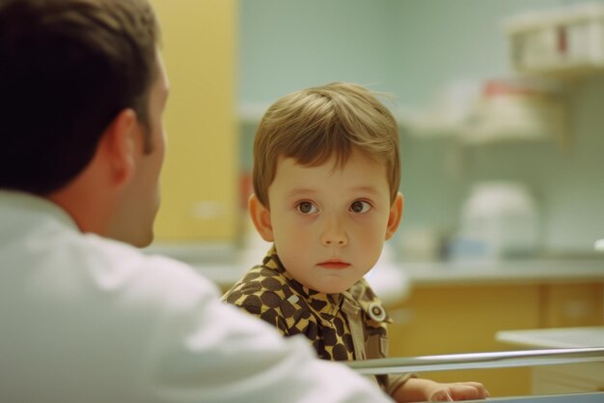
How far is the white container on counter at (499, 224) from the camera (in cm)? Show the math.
Edges: (450, 240), (539, 239)
True size: about 26.7 cm
Size in pixels = sqrt((539 - 450)^2 + (240 - 239)^2) = 89 px
Focal length: about 790 px
Depth = focal length * true size / size in pixels = 790 * 26.7 / 89 = 237.0 cm
